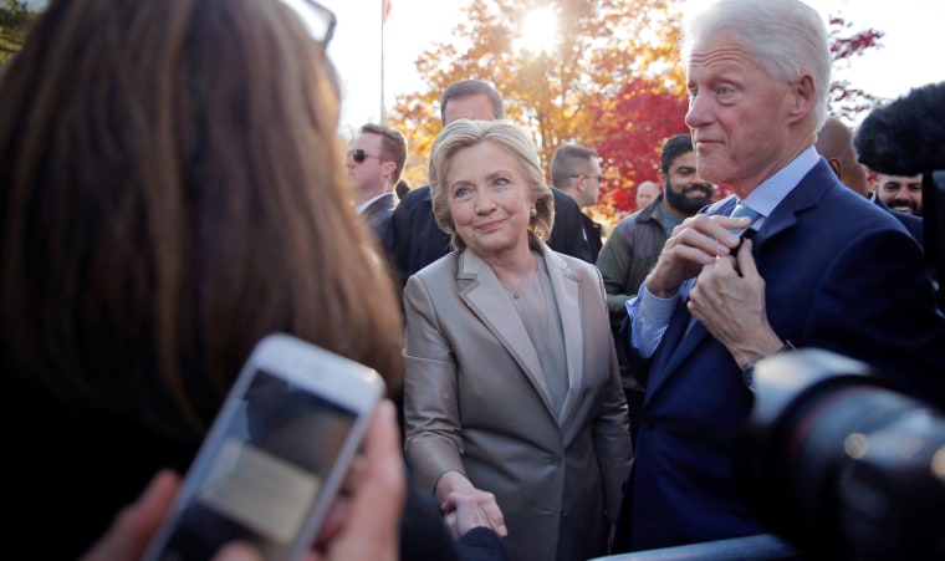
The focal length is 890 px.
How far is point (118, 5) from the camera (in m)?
0.89
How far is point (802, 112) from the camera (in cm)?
153.3
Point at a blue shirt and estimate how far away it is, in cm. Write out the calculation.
Location: (662, 310)
Endpoints: (632, 345), (813, 148)
Size in the image = √((813 − 632)² + (345 − 148)²) = 268 px
Actual size ≈ 50.4 cm
Distance = focal length × actual size / size in the image = 890 × 50.4 / 268 = 167.4 cm
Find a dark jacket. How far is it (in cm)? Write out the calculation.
Location: (806, 306)
Endpoints: (631, 534), (895, 220)
Size in the image = √((895 − 631)² + (534 − 220)²) = 410 px
Actual size ≈ 65.8 cm
Distance = focal length × actual size / size in the image = 890 × 65.8 / 410 = 142.8 cm
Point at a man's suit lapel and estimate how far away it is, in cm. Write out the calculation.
Location: (767, 230)
Endpoints: (648, 399), (822, 161)
Size in the image = √((822 − 648)² + (399 − 161)²) = 295 px
Actual size ≈ 50.5 cm
Distance = focal length × actual size / size in the image = 890 × 50.5 / 295 = 152.4 cm
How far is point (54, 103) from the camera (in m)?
0.87
